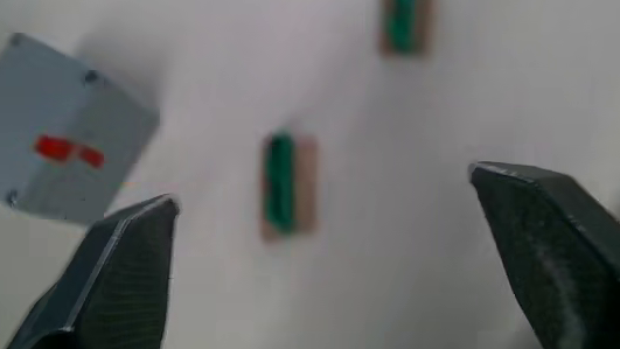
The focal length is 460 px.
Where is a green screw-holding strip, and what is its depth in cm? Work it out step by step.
Position in the image: (281, 146)
Endpoints: (280, 133), (280, 230)
Apparent span = 230 - 133 = 97 px
True span ≈ 4.6 cm
Distance from the camera = focal length · true span / apparent span = 460 · 4.6 / 97 = 21.8 cm
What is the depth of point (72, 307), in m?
0.063
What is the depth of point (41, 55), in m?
0.219
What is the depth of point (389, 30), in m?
0.236
